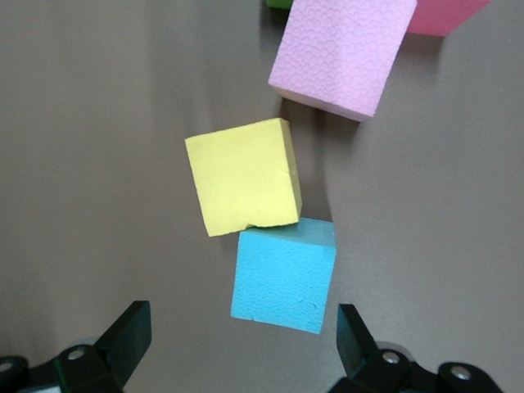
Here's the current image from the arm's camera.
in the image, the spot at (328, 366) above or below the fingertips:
Below
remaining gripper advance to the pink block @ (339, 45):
13 millimeters
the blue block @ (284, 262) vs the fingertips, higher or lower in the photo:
Higher
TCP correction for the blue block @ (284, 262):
Right: 22 millimeters, up: 22 millimeters
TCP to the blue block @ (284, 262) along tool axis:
32 millimeters
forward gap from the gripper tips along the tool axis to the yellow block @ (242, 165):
30 millimeters
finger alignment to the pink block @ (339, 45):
Right: 49 millimeters, up: 142 millimeters
